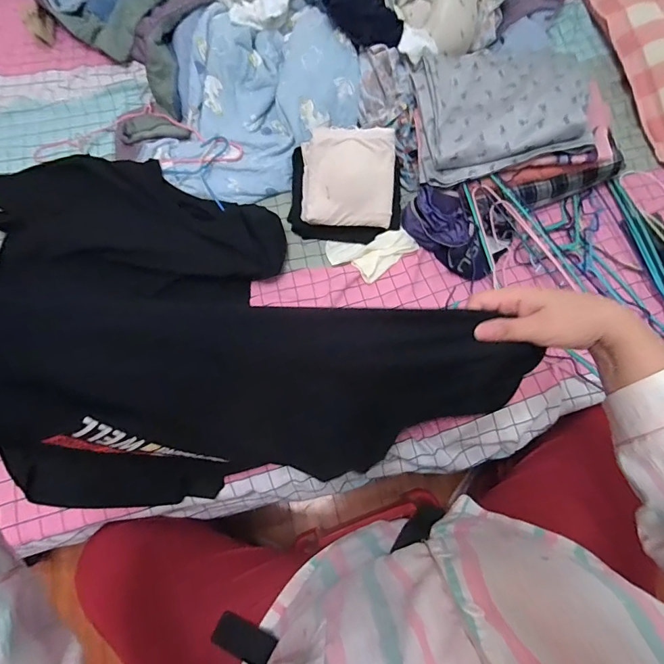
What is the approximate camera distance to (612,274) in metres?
0.71

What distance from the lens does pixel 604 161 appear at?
71.4 cm

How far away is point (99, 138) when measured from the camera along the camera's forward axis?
830mm

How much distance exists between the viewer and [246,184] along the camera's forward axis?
0.78 m

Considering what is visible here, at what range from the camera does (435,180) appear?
2.382ft

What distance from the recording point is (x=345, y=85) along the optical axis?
76.0 cm

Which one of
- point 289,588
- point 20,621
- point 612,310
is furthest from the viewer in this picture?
point 289,588

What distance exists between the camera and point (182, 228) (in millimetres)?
729

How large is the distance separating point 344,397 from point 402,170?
1.572 feet

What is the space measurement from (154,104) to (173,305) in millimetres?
473

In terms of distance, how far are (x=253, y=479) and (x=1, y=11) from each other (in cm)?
123.2

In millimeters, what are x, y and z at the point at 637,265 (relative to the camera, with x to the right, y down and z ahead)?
(542, -118, 719)

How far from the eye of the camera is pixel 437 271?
742 mm

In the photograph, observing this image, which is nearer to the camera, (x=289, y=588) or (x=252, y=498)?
(x=289, y=588)

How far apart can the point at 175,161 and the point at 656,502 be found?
857 millimetres

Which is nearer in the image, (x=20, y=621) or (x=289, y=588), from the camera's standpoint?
(x=20, y=621)

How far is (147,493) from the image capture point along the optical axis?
581mm

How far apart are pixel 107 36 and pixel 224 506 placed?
99.1 centimetres

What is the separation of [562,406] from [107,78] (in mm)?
1118

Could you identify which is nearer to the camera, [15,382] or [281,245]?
[15,382]

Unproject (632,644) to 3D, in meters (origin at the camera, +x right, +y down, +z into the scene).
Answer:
(0.163, 0.170, 0.220)

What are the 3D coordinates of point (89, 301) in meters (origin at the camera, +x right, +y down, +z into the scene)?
(-0.377, -0.047, 0.630)

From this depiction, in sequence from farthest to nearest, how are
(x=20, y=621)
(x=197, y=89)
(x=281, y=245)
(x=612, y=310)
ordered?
(x=197, y=89)
(x=281, y=245)
(x=612, y=310)
(x=20, y=621)
